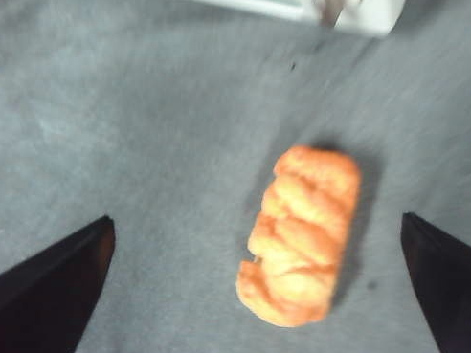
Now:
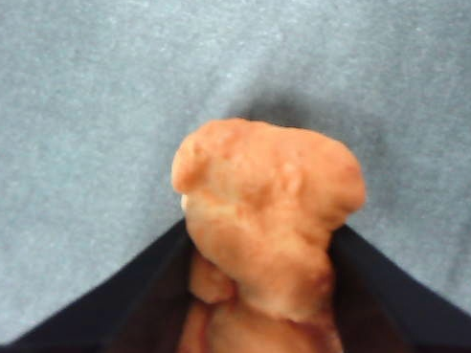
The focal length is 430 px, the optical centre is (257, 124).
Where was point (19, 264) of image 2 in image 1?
[201, 210]
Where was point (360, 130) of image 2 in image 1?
[364, 162]
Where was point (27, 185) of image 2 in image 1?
[209, 175]
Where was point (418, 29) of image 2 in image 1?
[397, 117]
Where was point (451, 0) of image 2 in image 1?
[414, 105]
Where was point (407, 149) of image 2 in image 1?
[386, 173]
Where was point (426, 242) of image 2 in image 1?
[392, 218]
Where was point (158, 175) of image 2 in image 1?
[267, 175]
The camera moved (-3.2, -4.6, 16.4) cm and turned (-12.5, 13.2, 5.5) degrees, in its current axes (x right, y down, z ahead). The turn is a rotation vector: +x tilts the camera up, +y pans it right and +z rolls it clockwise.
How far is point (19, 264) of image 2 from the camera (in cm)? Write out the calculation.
Same point in image 1: (201, 210)
Lens distortion: small
Corrected for the turn = (201, 210) rotated by (12.5, -13.2, -5.5) degrees = (102, 127)
Disparity in y = 127 - 264 = -137 px
Pixels from centre = 127 - 124 = 3 px
Depth = (focal length * move down - pixels from centre * move ahead) / disparity = (430 * (-4.6) - 3 * 16.4) / (-137) = (-1978 - 49.2) / (-137) = -2027.2 / (-137) = 14.8 cm
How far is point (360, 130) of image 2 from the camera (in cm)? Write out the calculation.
Same point in image 1: (364, 162)
Lens distortion: small
Corrected for the turn = (364, 162) rotated by (12.5, -13.2, -5.5) degrees = (262, 62)
Disparity in x = 262 - 360 = -98 px
Pixels from centre = 262 - 257 = 5 px
Depth = (focal length * move right - pixels from centre * move ahead) / disparity = (430 * (-3.2) - 5 * 16.4) / (-98) = (-1376 - 82) / (-98) = -1458 / (-98) = 14.9 cm
